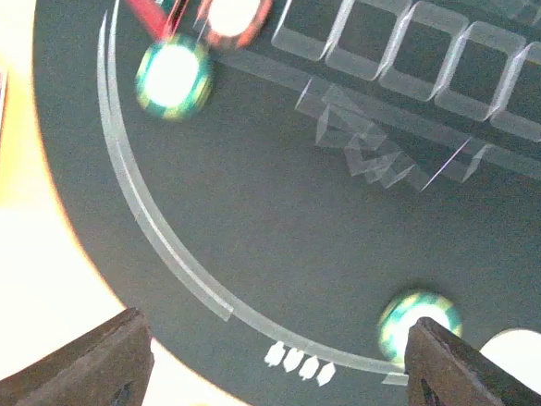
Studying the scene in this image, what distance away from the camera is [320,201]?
217mm

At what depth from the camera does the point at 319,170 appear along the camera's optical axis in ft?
0.713

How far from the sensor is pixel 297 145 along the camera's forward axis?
21.9cm

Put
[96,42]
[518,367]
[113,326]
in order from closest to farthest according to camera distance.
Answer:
[113,326] → [518,367] → [96,42]

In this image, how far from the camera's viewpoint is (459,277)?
21.0 centimetres

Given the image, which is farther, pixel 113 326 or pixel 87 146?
pixel 87 146

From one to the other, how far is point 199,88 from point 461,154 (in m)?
0.158

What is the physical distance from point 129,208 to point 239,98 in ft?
0.314

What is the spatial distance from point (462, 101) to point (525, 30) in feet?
0.183

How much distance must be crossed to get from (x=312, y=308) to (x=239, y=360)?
0.054 m

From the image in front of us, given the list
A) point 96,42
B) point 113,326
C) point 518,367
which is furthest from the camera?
point 96,42

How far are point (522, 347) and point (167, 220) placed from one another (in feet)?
0.728

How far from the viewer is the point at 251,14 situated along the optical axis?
0.213m

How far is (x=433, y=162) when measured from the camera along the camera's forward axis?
0.213m

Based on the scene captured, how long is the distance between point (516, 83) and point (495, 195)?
68 millimetres

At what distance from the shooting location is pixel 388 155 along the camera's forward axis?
21.5 centimetres

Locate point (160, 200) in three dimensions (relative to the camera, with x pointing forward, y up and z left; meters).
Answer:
(0.224, 0.002, 0.067)

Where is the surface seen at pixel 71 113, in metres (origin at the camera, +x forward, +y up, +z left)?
(0.229, 0.056, 0.125)

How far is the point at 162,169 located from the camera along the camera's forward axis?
224 millimetres

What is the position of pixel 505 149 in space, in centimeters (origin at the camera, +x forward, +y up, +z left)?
(21.0, 3.2, -14.0)

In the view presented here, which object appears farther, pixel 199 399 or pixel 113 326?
pixel 199 399

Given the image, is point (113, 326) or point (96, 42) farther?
point (96, 42)

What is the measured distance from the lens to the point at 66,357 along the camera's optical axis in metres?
0.064
